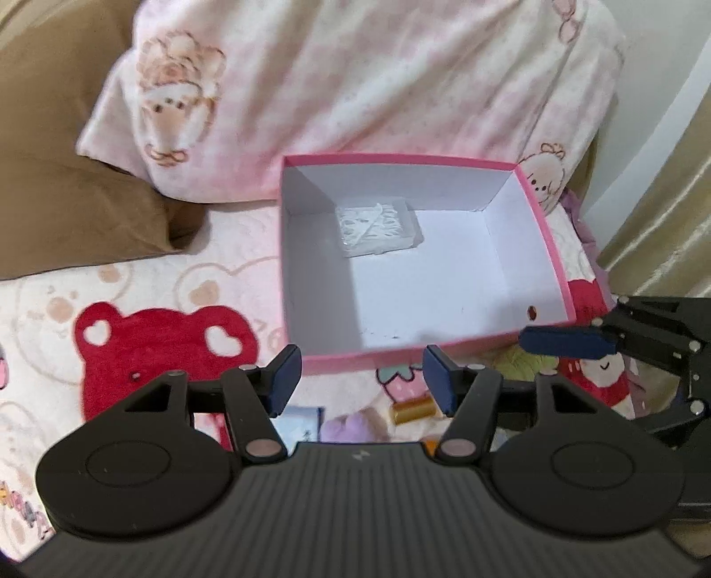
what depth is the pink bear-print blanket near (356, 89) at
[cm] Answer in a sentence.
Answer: Relative to the camera, the pink bear-print blanket near (356, 89) sits at a depth of 30.5 cm.
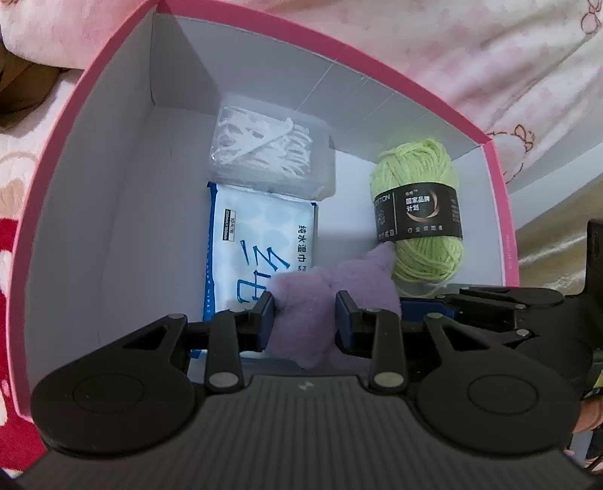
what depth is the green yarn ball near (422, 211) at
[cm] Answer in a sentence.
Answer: Relative to the camera, the green yarn ball near (422, 211) sits at a depth of 19.6 cm.
